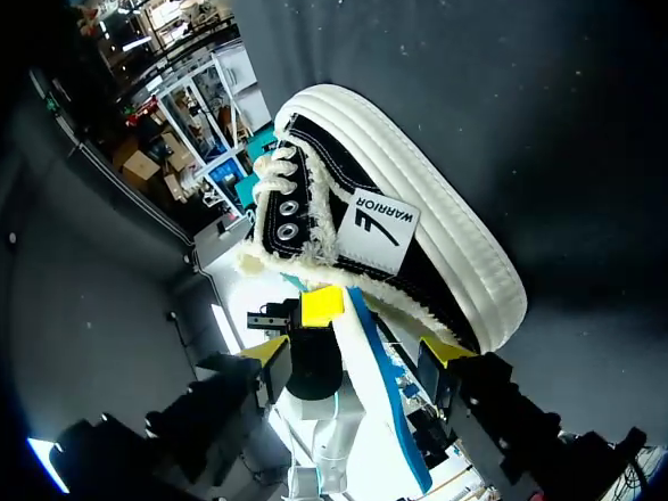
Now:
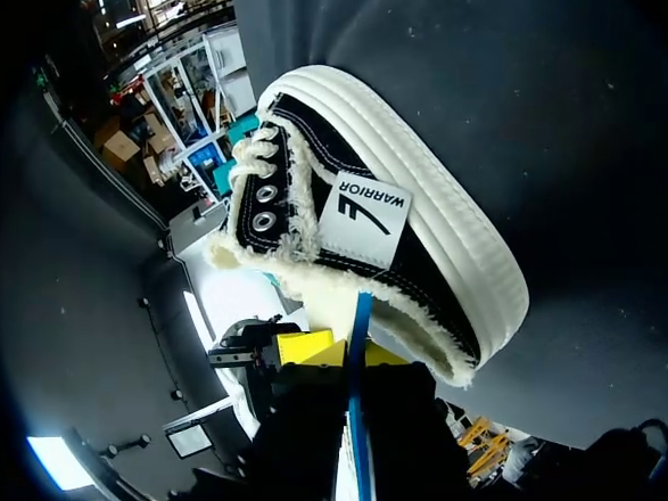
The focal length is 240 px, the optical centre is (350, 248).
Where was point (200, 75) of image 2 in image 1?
[214, 93]
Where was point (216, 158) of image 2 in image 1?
[237, 173]
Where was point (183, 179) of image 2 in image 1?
[206, 195]
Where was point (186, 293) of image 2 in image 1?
[213, 306]
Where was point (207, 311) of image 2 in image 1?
[236, 323]
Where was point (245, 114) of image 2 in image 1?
[261, 128]
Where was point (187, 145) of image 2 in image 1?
[207, 161]
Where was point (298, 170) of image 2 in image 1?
[317, 188]
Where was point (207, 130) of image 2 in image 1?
[226, 146]
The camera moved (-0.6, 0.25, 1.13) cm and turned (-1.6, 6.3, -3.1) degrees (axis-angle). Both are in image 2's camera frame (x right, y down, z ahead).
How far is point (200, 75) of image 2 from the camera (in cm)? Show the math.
Same point in image 1: (214, 93)
Lens distortion: too large to triangulate
Depth by eye ≈ 162.4 cm
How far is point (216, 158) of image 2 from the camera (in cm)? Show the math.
Same point in image 1: (237, 173)
Lens distortion: too large to triangulate
Depth by eye ≈ 271.1 cm
